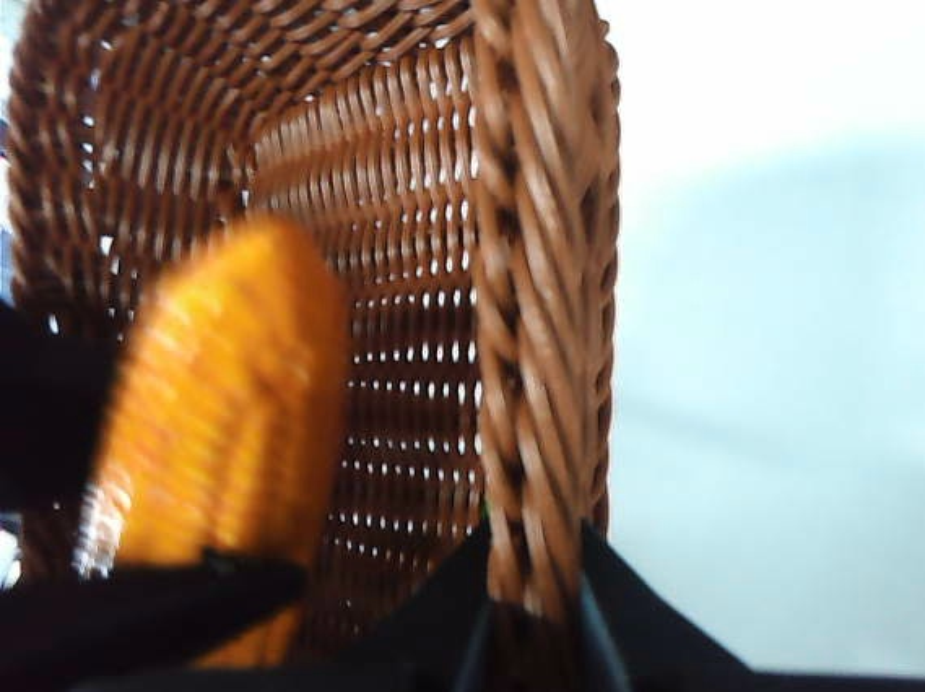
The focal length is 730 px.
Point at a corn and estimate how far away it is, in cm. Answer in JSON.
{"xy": [221, 437], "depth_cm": 15.5}
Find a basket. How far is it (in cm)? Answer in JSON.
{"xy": [434, 137], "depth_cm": 19.8}
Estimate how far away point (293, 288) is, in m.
0.164
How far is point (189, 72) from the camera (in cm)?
22.6
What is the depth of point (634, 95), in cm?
41.2
